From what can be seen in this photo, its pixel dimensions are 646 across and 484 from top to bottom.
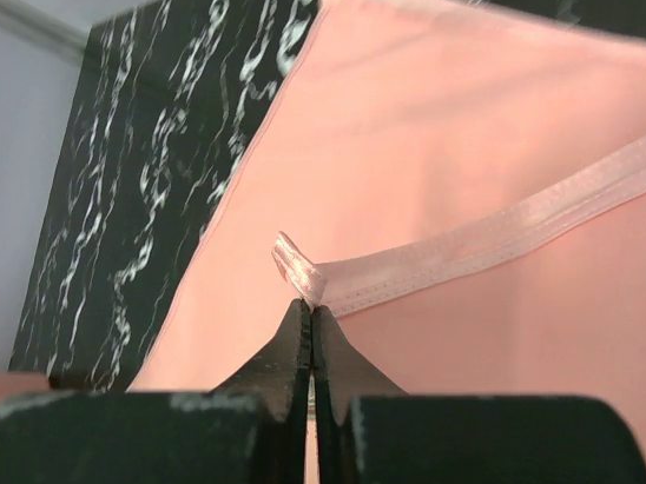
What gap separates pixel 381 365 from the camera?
0.771 feet

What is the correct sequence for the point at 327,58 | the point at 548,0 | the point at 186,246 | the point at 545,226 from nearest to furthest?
the point at 545,226 → the point at 548,0 → the point at 327,58 → the point at 186,246

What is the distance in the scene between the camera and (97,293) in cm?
44.9

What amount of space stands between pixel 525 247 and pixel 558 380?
0.058 meters

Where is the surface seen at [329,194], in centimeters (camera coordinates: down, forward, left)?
(-2.9, 28.8, -0.4)

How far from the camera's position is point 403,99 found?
0.268 metres

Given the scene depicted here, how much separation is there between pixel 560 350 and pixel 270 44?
0.290 metres

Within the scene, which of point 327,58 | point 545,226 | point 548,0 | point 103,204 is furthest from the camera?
point 103,204

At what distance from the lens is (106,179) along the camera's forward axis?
481 millimetres

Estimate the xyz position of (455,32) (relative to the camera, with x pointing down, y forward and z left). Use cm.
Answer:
(-11.5, 25.6, -7.3)

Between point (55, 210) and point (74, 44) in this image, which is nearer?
point (55, 210)

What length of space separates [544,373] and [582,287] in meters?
0.039

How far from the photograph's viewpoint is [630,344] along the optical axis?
0.582 feet

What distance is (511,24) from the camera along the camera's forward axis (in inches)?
9.34

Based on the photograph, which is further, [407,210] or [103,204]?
[103,204]

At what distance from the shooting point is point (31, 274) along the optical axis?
1.845 ft

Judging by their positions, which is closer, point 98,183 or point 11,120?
point 98,183

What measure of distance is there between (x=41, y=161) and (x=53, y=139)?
0.036 metres

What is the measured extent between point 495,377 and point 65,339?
0.441m

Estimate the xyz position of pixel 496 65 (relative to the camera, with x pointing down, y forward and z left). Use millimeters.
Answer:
(-90, 237, -88)

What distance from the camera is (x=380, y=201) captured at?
0.263m

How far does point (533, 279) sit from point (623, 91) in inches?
3.50

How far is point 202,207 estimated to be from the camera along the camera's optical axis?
0.368 meters
